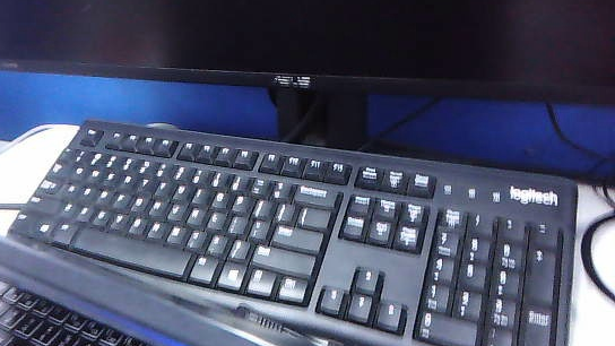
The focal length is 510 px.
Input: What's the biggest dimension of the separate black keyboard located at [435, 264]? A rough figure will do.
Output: 43 centimetres
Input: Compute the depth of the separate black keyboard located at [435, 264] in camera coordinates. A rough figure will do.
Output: 34 centimetres
